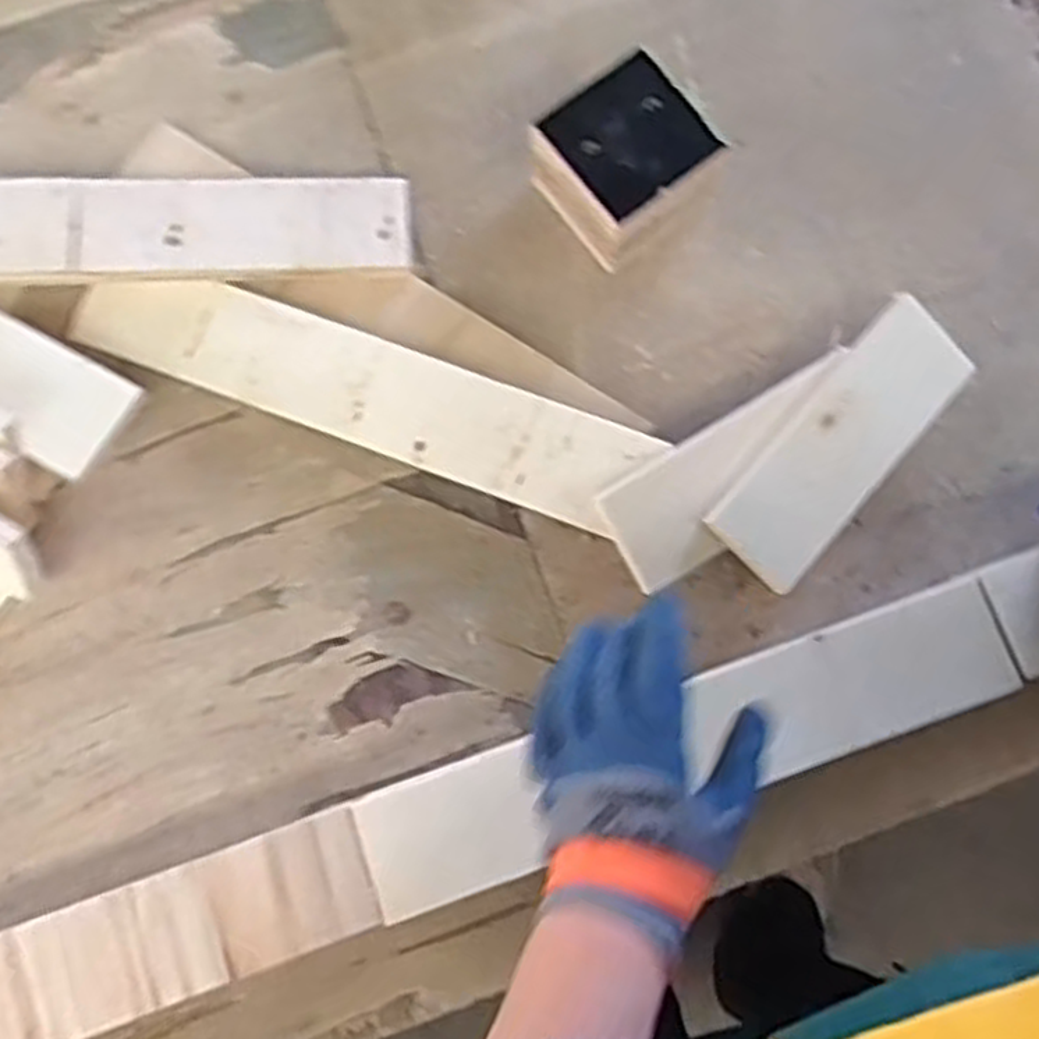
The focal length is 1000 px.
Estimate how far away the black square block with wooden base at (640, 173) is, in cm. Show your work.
Edges: (554, 210), (689, 98)
Actual size ≈ 11.7 cm
Size in pixels = √((689 - 554)² + (210 - 98)²) = 175 px
Distance = focal length · actual size / size in pixels = 1000 · 11.7 / 175 = 66.9 cm
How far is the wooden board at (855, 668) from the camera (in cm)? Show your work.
Edges: (688, 746), (998, 631)
Actual size ≈ 19.8 cm
Size in pixels = √((998 - 688)² + (746 - 631)²) = 331 px
Distance = focal length · actual size / size in pixels = 1000 · 19.8 / 331 = 59.8 cm
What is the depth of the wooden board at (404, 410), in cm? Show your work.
Edges: (88, 290), (612, 482)
Actual size ≈ 36.8 cm
Size in pixels = √((612 - 88)² + (482 - 290)²) = 558 px
Distance = focal length · actual size / size in pixels = 1000 · 36.8 / 558 = 65.9 cm
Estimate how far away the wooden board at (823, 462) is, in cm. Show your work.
Edges: (941, 326), (742, 562)
Actual size ≈ 20.0 cm
Size in pixels = √((941 - 742)² + (562 - 326)²) = 309 px
Distance = focal length · actual size / size in pixels = 1000 · 20.0 / 309 = 64.7 cm
